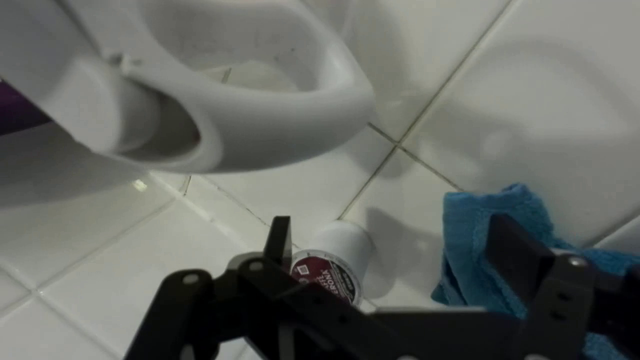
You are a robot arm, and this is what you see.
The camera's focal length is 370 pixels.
Along the viewing direction, how far away is the coffee pod at pixel (325,275)? (in cm) Answer in a sentence. The coffee pod at pixel (325,275) has a depth from the camera of 20.2 centimetres.
How far apart are the large white handle at pixel (280,120) and the spot at (320,111) in real space, point to point? (in cm) Answer in a sentence. The estimated distance from the spot at (320,111) to the large white handle at pixel (280,120) is 1.9 centimetres.
Report the depth value at the spot at (320,111). (in cm) Answer in a sentence. Seen from the camera, the spot at (320,111) lies at a depth of 11.7 centimetres.
